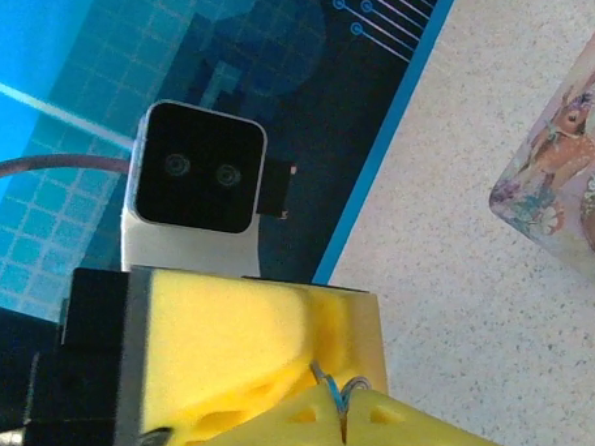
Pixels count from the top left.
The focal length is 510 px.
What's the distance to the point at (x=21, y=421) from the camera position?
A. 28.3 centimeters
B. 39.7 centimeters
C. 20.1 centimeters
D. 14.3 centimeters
C
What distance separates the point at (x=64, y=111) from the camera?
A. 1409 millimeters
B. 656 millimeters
B
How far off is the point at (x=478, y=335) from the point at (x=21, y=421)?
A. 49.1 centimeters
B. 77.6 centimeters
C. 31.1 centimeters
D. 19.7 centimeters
C
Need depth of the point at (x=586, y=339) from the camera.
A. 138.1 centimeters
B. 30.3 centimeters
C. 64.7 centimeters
B
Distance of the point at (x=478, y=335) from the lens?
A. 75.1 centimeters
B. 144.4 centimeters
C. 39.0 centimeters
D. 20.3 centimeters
C
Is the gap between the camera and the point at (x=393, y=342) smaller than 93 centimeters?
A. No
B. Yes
B
